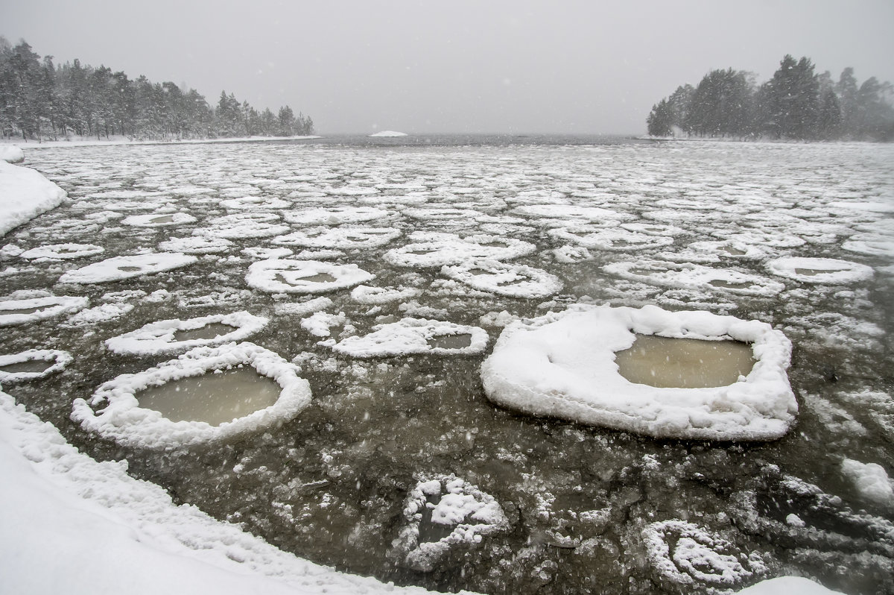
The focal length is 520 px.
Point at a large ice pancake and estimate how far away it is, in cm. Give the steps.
Location: (617, 403)
Endpoints: (486, 359), (792, 392)
Span in pixels = sqrt((792 - 486)^2 + (392 - 359)^2) = 308 px
Physical span: about 135.0 cm
Depth = focal length * physical span / span in pixels = 520 * 135.0 / 308 = 227.9 cm
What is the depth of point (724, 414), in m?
2.064
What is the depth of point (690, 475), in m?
1.842
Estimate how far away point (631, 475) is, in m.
1.843
